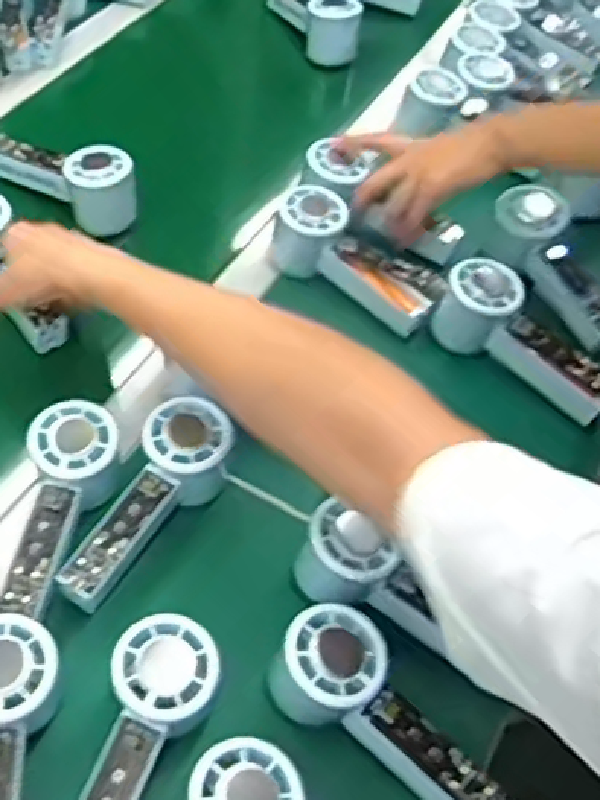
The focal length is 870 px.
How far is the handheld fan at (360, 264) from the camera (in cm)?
71.6
